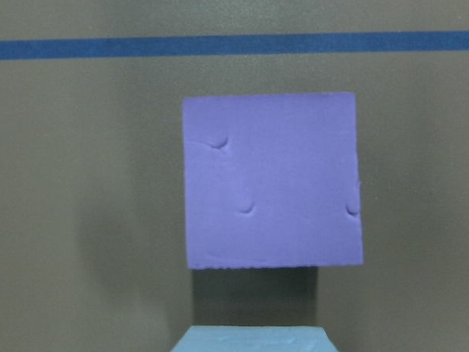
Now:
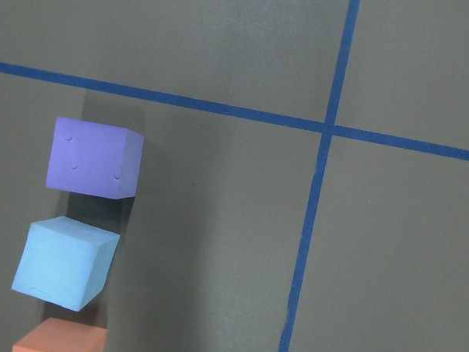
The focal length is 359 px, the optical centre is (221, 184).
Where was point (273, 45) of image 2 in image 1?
out of view
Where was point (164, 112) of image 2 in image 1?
[342, 69]
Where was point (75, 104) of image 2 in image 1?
[168, 90]
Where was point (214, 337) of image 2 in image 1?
out of view
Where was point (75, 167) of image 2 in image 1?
[249, 208]
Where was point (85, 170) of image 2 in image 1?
[274, 209]
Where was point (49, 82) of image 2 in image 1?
[111, 59]
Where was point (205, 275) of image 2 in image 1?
out of view
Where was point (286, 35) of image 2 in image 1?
out of view
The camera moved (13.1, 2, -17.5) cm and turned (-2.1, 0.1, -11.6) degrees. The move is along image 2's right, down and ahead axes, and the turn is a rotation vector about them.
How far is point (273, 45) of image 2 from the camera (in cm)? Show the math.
In image 1: out of view, so can't triangulate
Estimated depth ≈ 35.5 cm
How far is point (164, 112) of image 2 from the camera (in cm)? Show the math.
In image 1: (342, 69)
Lens distortion: small
Corrected for the turn = (342, 69) rotated by (2.1, -0.1, 11.6) degrees = (365, 82)
Parallax in x = 365 − 164 = 201 px
Pixels from centre = 365 − 221 = 144 px
Depth = (focal length × move right − pixels from centre × move ahead) ÷ parallax = (359 × 13.1 − 144 × (-17.5)) ÷ 201 = (4702.9 − (-2520)) ÷ 201 = 7222.9 ÷ 201 = 35.9 cm
